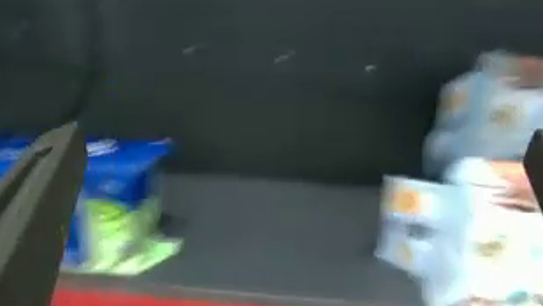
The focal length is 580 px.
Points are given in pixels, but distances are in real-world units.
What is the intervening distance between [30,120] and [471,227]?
1.409 feet

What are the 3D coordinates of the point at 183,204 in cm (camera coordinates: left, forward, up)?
(7.6, 49.1, -4.4)

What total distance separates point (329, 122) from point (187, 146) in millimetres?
150

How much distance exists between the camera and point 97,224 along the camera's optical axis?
1.301ft

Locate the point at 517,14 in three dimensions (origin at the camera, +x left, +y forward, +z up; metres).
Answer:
(-0.254, 0.609, 0.143)

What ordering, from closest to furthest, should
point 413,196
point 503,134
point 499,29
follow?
point 413,196 → point 503,134 → point 499,29

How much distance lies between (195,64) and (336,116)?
0.173m

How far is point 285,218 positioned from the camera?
0.485 metres

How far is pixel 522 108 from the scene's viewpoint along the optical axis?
479 millimetres

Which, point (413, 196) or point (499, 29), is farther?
point (499, 29)

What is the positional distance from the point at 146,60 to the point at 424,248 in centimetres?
39.0

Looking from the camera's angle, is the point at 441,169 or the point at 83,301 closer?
the point at 83,301

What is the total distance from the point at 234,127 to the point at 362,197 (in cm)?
15.4

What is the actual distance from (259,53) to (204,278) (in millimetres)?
298

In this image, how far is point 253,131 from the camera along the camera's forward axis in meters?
0.583

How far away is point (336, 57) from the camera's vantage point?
0.642 m

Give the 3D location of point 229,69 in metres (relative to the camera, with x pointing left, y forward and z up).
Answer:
(0.049, 0.658, 0.093)

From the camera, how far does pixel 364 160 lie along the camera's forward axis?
55.4cm

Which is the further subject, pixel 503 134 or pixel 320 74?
pixel 320 74

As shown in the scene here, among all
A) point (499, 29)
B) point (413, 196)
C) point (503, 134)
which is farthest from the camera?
point (499, 29)

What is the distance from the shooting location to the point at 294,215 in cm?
48.9

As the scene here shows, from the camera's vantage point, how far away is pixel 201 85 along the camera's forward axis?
64.6 centimetres

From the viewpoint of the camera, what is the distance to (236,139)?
0.571 metres
